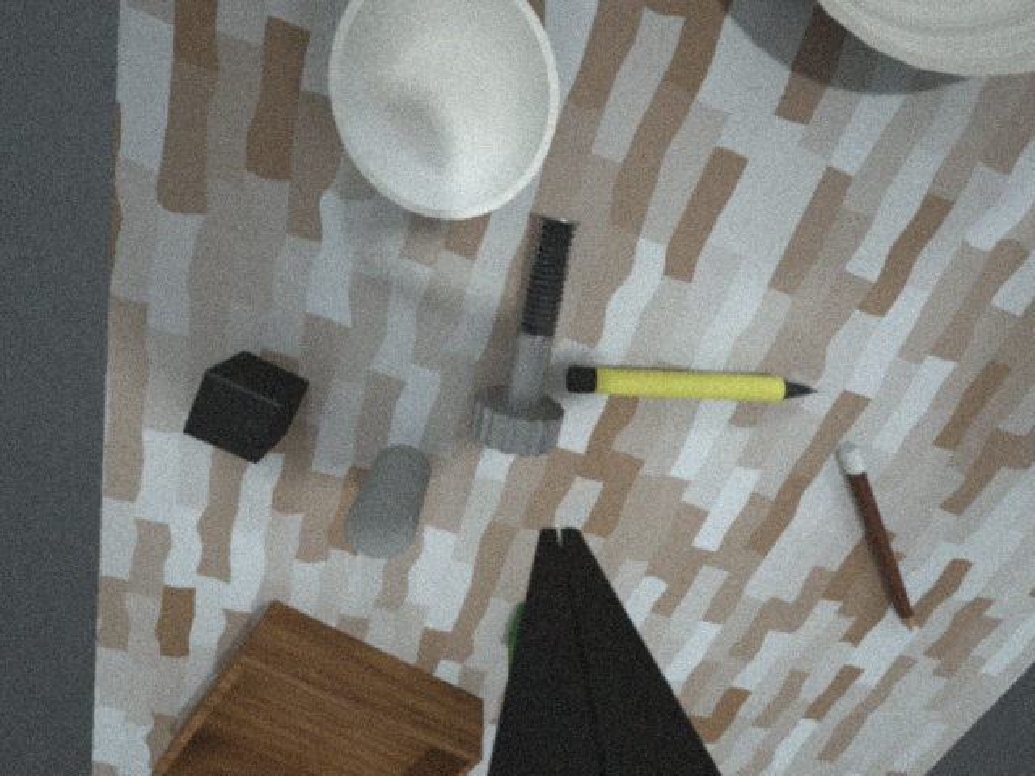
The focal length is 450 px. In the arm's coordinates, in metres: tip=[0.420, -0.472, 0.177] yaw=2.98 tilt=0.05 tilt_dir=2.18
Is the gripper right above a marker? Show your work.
Marker: at (681, 385)
Spot straight below the gripper: (531, 405)
Error right in the image ≈ 0.067 m
Error up in the image ≈ 0.002 m
Image right, in the arm's axes = (cos(yaw), sin(yaw)) = (cos(2.98), sin(2.98)) = (-0.987, 0.161)
Image up, in the arm's axes = (-sin(yaw), cos(yaw)) = (-0.161, -0.987)
Move = error right × image right + error up × image up = 0.067 × (-0.987, 0.161) + 0.002 × (-0.161, -0.987) = (-0.066, 0.009) m
Goal = tip + move = (0.420, -0.472) + (-0.066, 0.009) = (0.354, -0.463) m
Distance to move = √((-0.066)² + 0.009²) = 0.067 m
Lined up (within 0.02 m)? 0.067 ≥ 0.02, so no
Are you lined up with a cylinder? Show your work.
Cylinder: at (388, 503)
Spot straight below the gripper: (531, 405)
Error right in the image ≈ -0.056 m
Error up in the image ≈ -0.030 m
Image right, in the arm's axes = (cos(yaw), sin(yaw)) = (cos(2.98), sin(2.98)) = (-0.987, 0.161)
Image up, in the arm's axes = (-sin(yaw), cos(yaw)) = (-0.161, -0.987)
Move = error right × image right + error up × image up = -0.056 × (-0.987, 0.161) + (-0.030) × (-0.161, -0.987) = (0.060, 0.021) m
Goal = tip + move = (0.420, -0.472) + (0.060, 0.021) = (0.480, -0.451) m
Distance to move = √(0.060² + 0.021²) = 0.064 m
Lined up (within 0.02 m)? 0.064 ≥ 0.02, so no
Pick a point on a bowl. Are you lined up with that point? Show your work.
Bowl: at (443, 101)
Spot straight below the gripper: (531, 405)
Error right in the image ≈ -0.030 m
Error up in the image ≈ 0.111 m
Image right, in the arm's axes = (cos(yaw), sin(yaw)) = (cos(2.98), sin(2.98)) = (-0.987, 0.161)
Image up, in the arm's axes = (-sin(yaw), cos(yaw)) = (-0.161, -0.987)
Move = error right × image right + error up × image up = -0.030 × (-0.987, 0.161) + 0.111 × (-0.161, -0.987) = (0.012, -0.114) m
Goal = tip + move = (0.420, -0.472) + (0.012, -0.114) = (0.432, -0.586) m
Distance to move = √(0.012² + (-0.114)²) = 0.115 m
Lined up (within 0.02 m)? 0.115 ≥ 0.02, so no
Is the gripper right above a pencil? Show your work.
Pencil: at (875, 531)
Spot straight below the gripper: (531, 405)
Error right in the image ≈ 0.182 m
Error up in the image ≈ -0.083 m
Image right, in the arm's axes = (cos(yaw), sin(yaw)) = (cos(2.98), sin(2.98)) = (-0.987, 0.161)
Image up, in the arm's axes = (-sin(yaw), cos(yaw)) = (-0.161, -0.987)
Move = error right × image right + error up × image up = 0.182 × (-0.987, 0.161) + (-0.083) × (-0.161, -0.987) = (-0.166, 0.111) m
Goal = tip + move = (0.420, -0.472) + (-0.166, 0.111) = (0.254, -0.361) m
Distance to move = √((-0.166)² + 0.111²) = 0.200 m
Lined up (within 0.02 m)? 0.200 ≥ 0.02, so no
